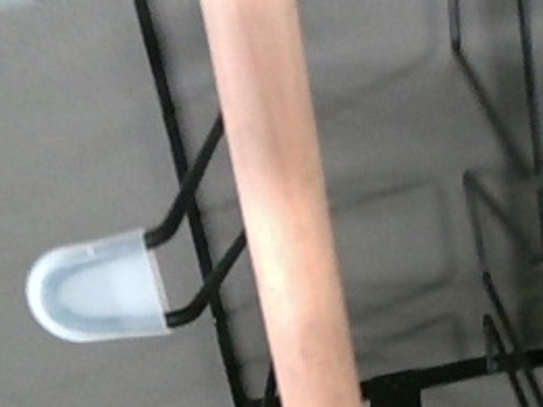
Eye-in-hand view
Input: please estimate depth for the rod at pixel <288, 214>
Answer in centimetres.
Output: Approximately 12.3 cm.
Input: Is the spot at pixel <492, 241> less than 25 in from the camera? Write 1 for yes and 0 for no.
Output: 1
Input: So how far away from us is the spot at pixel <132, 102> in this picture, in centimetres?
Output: Approximately 30.2 cm.
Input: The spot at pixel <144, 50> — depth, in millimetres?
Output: Approximately 296 mm.
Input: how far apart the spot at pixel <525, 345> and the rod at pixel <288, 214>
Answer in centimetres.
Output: Approximately 22.1 cm.
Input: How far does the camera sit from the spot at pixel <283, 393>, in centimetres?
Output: Approximately 13.6 cm.
